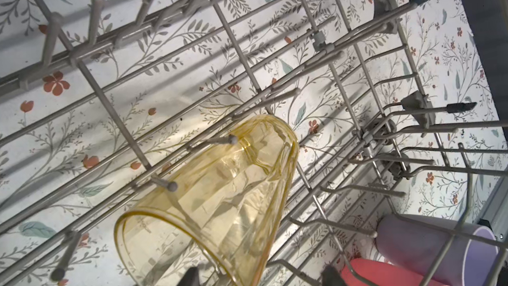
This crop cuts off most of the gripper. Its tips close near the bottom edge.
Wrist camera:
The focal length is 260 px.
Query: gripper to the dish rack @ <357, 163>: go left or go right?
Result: right
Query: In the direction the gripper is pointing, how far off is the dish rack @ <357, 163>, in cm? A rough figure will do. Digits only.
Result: 20
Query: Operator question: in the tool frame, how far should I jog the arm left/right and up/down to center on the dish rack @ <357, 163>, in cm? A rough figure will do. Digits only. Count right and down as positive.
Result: [12, 9]
